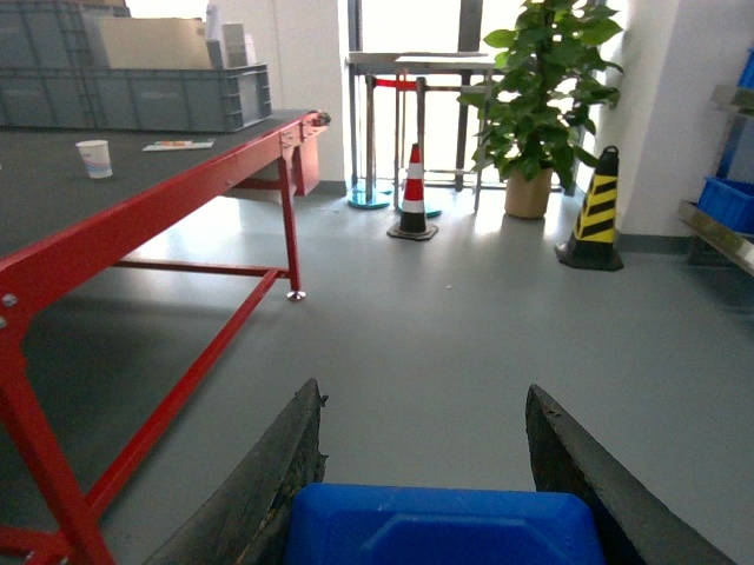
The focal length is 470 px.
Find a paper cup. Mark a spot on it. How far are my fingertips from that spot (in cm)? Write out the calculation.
Where the fingertips would meet: pixel (426, 401), depth ≈ 10.0 cm
Paper cup: pixel (96, 153), depth ≈ 117.9 cm
Forward = object depth - fingertip depth = 117.9 - 10.0 = 107.9 cm
Right of the fingertips ≈ -72.9 cm
Down from the fingertips ≈ -37.5 cm
Total distance = sqrt(forward^2 + right^2 + down^2) = sqrt(107.9^2 + (-72.9)^2 + (-37.5)^2) = 135.5 cm
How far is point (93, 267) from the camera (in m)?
0.903
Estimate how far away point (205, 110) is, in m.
1.758
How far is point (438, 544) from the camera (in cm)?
6.2
